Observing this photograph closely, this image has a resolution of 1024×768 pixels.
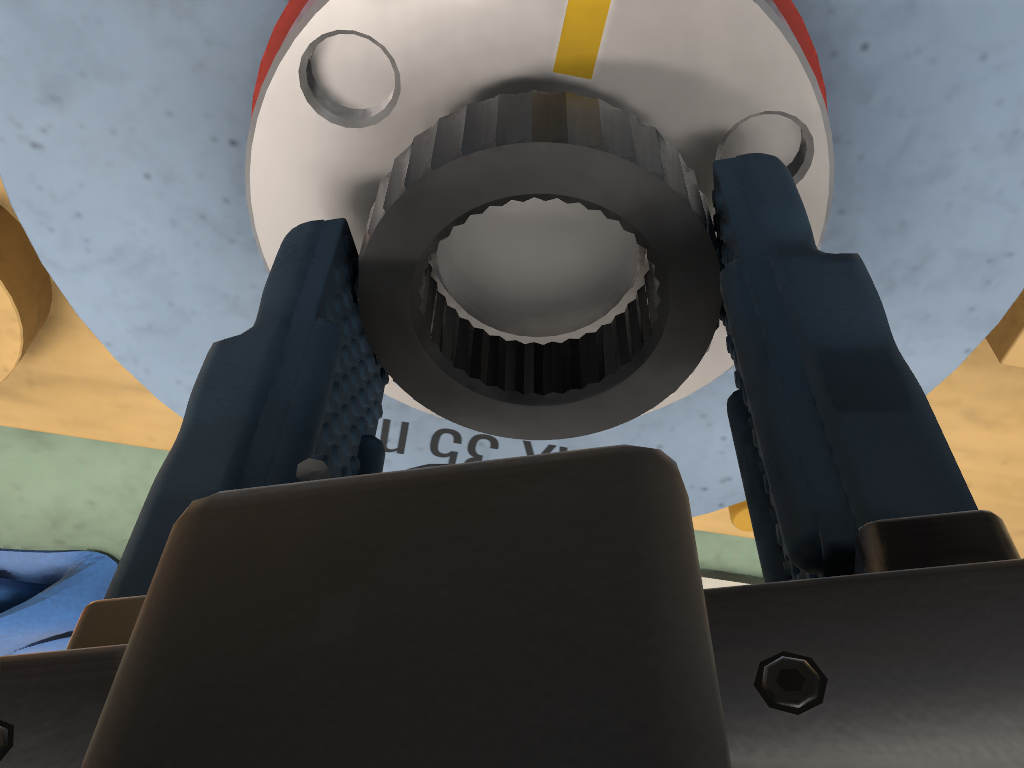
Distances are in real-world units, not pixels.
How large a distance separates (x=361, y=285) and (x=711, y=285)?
0.052 meters

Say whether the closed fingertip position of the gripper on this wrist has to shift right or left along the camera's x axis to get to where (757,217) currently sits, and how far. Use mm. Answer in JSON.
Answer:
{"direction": "right", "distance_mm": 28}

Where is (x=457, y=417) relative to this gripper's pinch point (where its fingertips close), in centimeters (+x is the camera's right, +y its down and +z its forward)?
(-1.4, 2.5, 0.5)

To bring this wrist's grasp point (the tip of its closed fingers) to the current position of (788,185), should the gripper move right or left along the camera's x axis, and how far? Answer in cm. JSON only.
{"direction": "right", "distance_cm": 3.4}

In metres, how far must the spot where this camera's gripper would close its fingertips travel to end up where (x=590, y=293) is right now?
0.011

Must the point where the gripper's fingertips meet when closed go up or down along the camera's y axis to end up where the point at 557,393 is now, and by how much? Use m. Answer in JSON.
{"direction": "down", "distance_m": 0.021}

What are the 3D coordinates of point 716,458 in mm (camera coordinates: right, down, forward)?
(47, 17, 223)

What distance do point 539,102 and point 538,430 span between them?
54 millimetres

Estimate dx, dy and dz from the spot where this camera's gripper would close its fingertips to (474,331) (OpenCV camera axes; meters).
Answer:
(-0.011, 0.011, 0.010)

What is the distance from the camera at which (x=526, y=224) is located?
15.4 cm

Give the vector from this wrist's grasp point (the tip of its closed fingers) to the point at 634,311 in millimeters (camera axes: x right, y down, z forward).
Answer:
(16, 7, 4)

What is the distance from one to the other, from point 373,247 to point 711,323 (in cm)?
5.2

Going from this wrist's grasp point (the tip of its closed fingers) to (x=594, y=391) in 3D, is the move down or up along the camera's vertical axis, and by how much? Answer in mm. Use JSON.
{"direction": "down", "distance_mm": 21}

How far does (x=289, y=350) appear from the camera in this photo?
12.6 cm

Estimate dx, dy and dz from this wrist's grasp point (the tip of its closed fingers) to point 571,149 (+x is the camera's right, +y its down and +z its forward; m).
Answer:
(0.004, -0.012, -0.027)

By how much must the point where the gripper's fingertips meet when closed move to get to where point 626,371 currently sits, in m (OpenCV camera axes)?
(0.014, 0.018, -0.002)

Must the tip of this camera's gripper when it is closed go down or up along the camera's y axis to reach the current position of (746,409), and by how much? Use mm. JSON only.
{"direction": "down", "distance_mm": 23}

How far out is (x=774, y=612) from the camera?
71mm

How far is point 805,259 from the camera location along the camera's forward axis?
4.69 inches

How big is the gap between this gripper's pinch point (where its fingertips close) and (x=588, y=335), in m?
0.018
